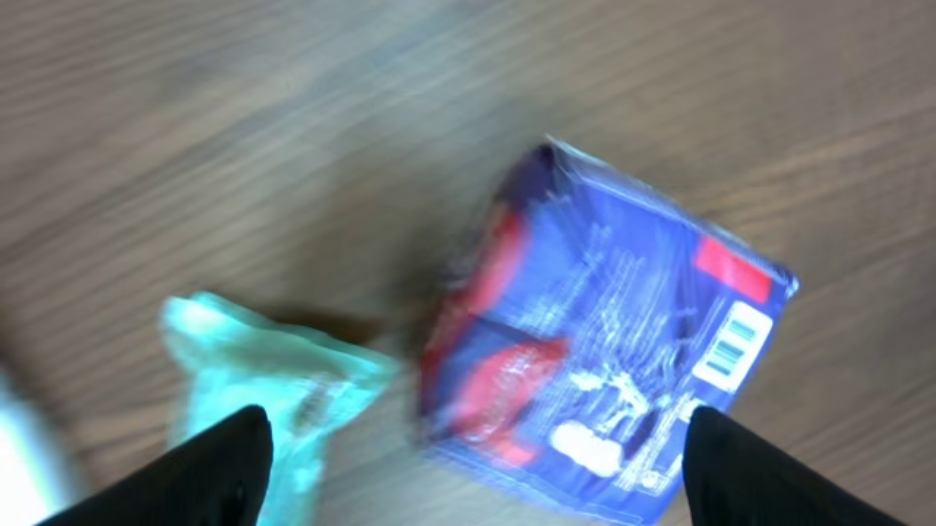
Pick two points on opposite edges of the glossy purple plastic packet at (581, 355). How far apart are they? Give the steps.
Real span ≈ 13.1 cm
Edges: (504, 488), (671, 202)
Span in pixels = sqrt((671 - 504)^2 + (488 - 202)^2) = 331 px
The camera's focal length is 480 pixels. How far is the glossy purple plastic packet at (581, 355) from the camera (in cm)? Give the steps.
Distance from the camera = focal length * real span / span in pixels = 480 * 13.1 / 331 = 19.0 cm
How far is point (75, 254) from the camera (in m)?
0.197
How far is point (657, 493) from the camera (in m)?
0.199
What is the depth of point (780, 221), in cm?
24.4
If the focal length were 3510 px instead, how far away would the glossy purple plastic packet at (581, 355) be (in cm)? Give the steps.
Distance from the camera = focal length * real span / span in pixels = 3510 * 13.1 / 331 = 138.9 cm
